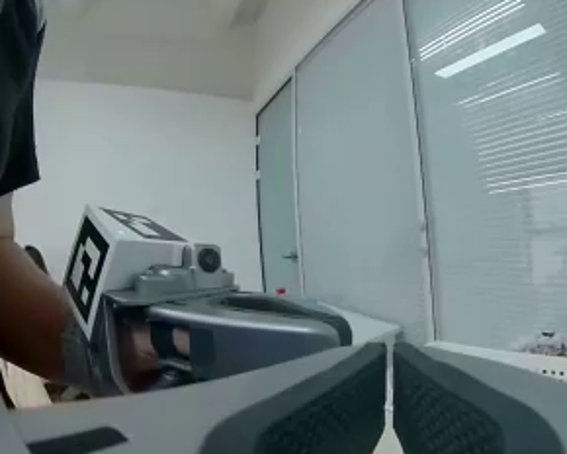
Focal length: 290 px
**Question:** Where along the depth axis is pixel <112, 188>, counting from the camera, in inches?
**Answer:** That's 98.4 inches.

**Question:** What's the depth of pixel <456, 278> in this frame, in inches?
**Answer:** Estimated at 35.1 inches.

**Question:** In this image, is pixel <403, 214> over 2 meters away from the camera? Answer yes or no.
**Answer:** No

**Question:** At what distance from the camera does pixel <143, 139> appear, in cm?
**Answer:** Approximately 257.6 centimeters.

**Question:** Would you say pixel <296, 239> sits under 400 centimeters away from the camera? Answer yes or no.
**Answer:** Yes

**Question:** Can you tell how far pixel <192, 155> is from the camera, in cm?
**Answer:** Estimated at 270.2 centimeters.

